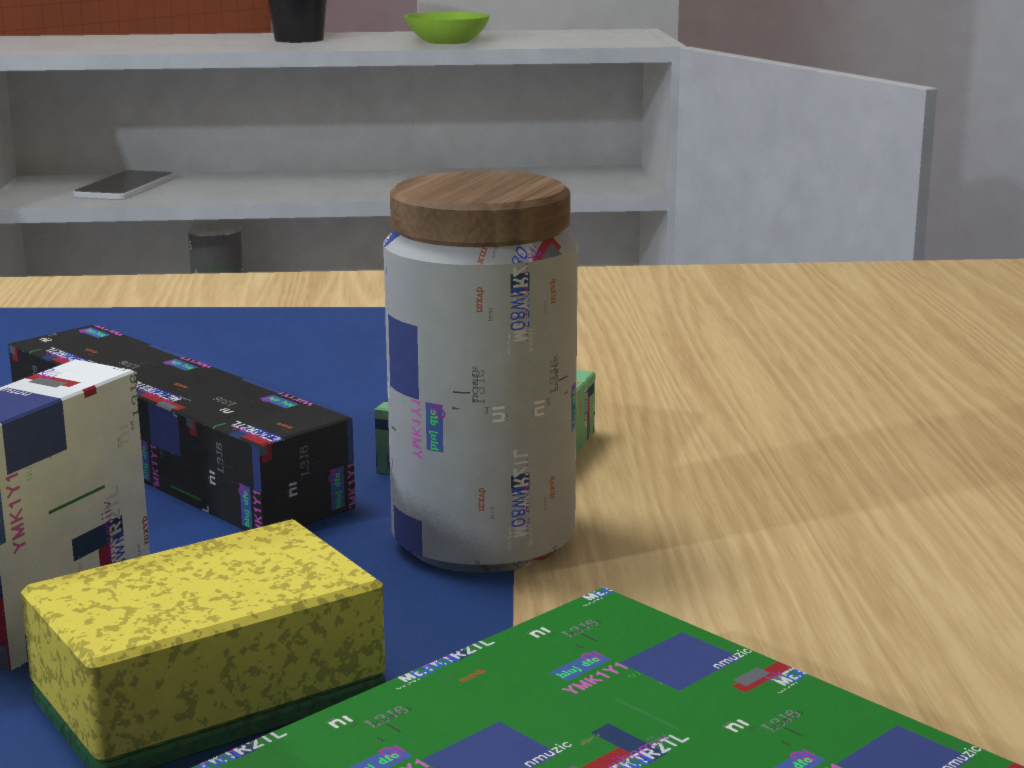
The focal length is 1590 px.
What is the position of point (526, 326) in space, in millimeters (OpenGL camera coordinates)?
(5, 20, -547)

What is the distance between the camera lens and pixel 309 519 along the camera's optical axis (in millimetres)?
619

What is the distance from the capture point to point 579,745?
0.417 m

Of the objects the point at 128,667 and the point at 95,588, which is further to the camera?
the point at 95,588

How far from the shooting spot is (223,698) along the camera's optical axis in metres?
0.460

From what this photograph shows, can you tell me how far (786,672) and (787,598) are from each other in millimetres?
105

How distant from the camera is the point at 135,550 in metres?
0.552

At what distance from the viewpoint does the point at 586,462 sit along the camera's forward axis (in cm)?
68.4

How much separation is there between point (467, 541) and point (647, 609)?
9.6cm

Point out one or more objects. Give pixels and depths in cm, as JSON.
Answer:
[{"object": "jar", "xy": [481, 368], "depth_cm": 54.7}, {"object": "box", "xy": [217, 431], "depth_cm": 61.2}]

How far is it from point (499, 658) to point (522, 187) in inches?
7.01

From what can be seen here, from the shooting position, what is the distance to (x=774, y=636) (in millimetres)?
530

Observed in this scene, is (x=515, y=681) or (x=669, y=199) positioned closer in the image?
(x=515, y=681)

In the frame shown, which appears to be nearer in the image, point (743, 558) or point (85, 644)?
point (85, 644)

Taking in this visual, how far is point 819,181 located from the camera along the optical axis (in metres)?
1.679

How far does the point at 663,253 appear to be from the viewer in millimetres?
1964

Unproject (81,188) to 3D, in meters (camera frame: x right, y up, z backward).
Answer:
(-0.523, 0.237, -1.936)

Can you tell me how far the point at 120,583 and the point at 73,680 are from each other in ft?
0.133
